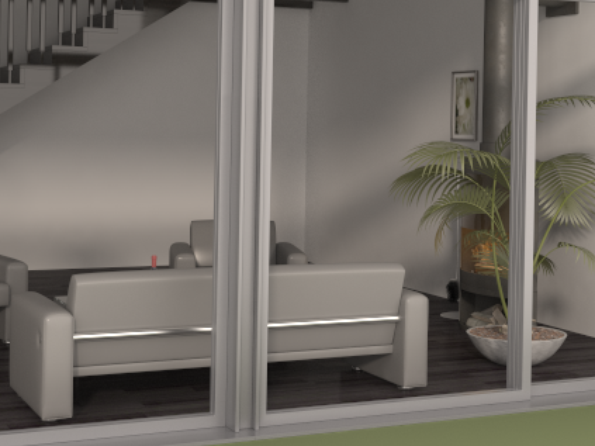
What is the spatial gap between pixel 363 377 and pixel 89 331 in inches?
70.5

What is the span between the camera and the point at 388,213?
11.6 meters

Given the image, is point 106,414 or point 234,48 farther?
point 106,414

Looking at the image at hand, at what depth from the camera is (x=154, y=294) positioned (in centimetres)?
628

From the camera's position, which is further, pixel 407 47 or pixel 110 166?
pixel 110 166

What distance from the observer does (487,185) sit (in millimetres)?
8629

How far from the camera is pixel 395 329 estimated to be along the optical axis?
22.7 feet

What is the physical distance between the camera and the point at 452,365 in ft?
25.2

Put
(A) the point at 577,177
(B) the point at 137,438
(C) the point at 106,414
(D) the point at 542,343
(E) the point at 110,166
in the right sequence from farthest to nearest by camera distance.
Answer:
(E) the point at 110,166
(A) the point at 577,177
(D) the point at 542,343
(C) the point at 106,414
(B) the point at 137,438

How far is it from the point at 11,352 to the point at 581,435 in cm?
296

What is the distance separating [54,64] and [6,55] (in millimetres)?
1031

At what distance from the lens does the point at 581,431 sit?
19.8 ft

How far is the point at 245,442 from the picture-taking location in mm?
5813

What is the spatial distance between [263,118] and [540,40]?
4.02 metres

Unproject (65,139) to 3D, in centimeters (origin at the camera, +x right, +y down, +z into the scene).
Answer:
(-226, -82, 1232)

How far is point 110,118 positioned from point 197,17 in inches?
54.1

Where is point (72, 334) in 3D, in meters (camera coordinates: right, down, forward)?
(-1.07, 0.53, 6.12)

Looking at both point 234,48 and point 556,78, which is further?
point 556,78

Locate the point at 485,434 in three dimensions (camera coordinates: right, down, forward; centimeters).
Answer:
(90, 100, 598)

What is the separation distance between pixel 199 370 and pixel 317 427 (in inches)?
62.5

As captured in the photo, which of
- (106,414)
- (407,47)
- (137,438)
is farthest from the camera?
(407,47)

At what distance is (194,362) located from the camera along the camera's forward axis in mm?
6511

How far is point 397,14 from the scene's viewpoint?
11350mm
